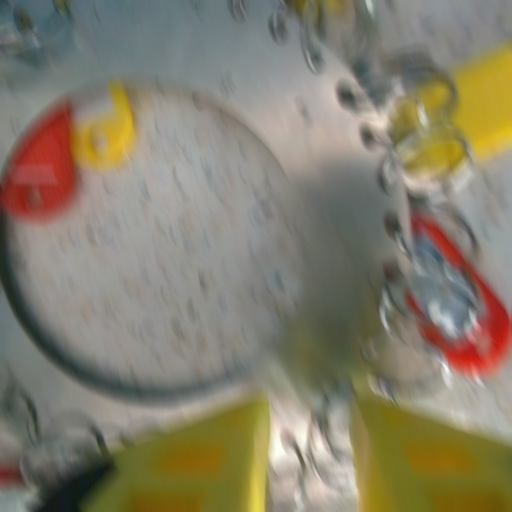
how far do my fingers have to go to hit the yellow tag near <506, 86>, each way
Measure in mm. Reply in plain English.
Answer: 50 mm right, 65 mm up and 46 mm forward in the hand's frame.
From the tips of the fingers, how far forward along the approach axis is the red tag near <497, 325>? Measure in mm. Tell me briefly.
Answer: About 27 mm.
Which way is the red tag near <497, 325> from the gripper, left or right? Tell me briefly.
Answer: Easy: right.
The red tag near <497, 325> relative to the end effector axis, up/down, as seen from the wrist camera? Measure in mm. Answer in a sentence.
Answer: Shift 5 mm up to line up.
